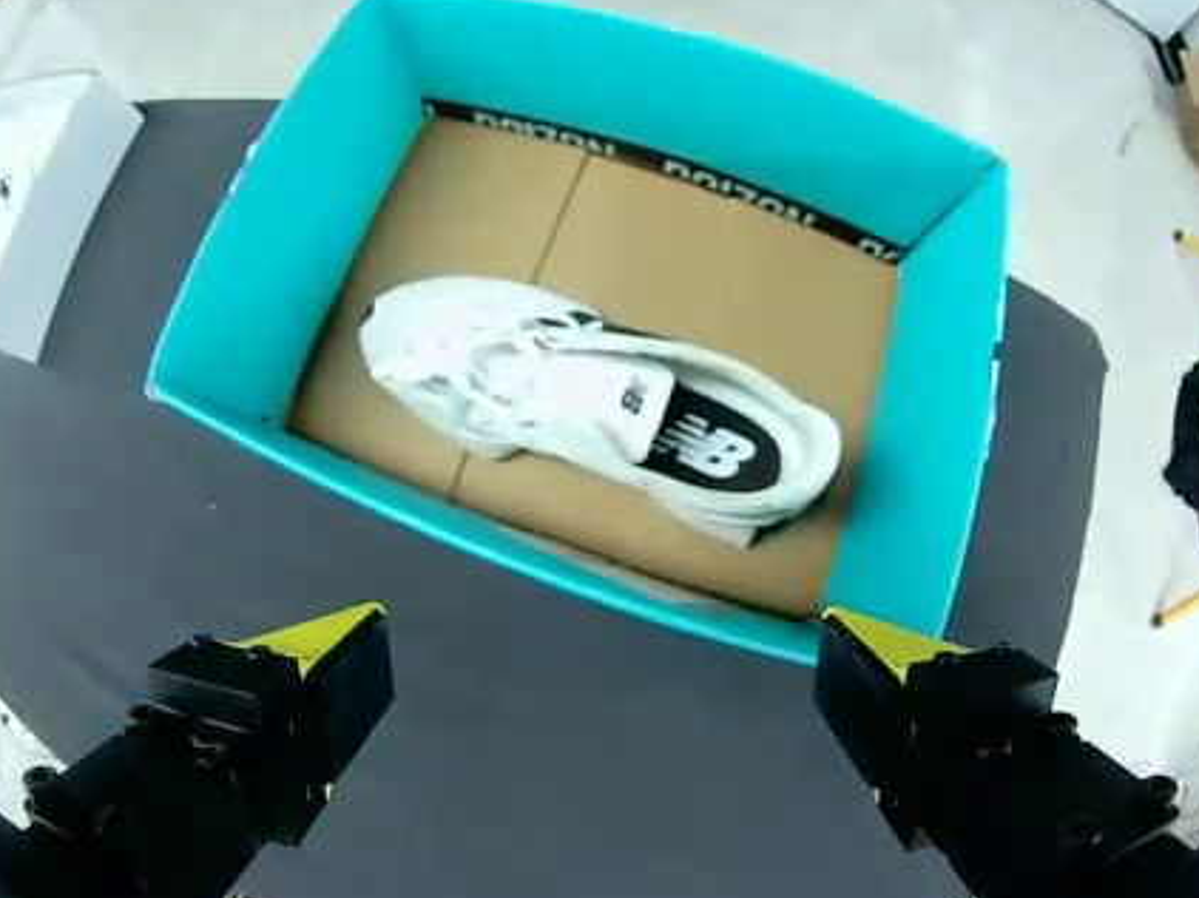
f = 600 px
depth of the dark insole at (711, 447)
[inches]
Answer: Approx. 13.4 inches
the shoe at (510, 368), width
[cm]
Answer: Approx. 7.2 centimetres
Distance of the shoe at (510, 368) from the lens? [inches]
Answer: Approx. 12.3 inches
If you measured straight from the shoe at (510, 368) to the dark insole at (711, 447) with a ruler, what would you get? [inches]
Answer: Approx. 4.8 inches
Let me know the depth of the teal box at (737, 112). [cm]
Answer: Approx. 32.8 centimetres
